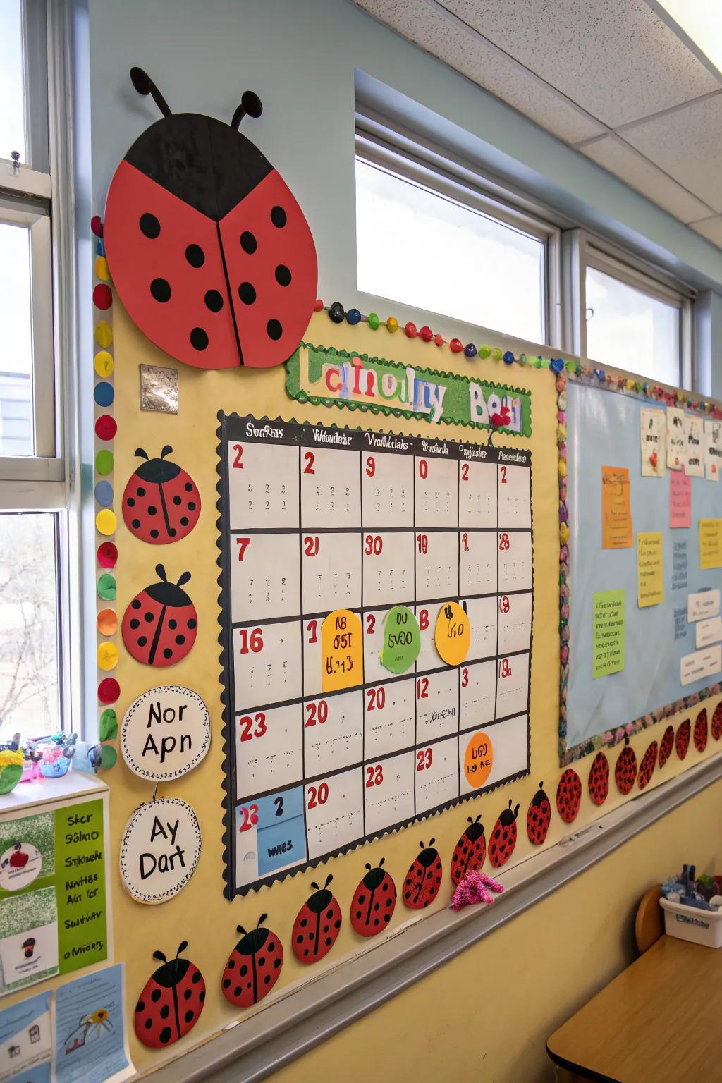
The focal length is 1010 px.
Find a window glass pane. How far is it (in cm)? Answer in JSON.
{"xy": [445, 256], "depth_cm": 251.8}
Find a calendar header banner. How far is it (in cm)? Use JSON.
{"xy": [405, 390], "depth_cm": 216.2}
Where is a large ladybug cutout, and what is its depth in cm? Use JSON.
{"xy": [209, 240], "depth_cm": 179.7}
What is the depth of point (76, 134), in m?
1.713
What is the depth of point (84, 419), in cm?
171.6
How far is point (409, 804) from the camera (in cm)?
217.2
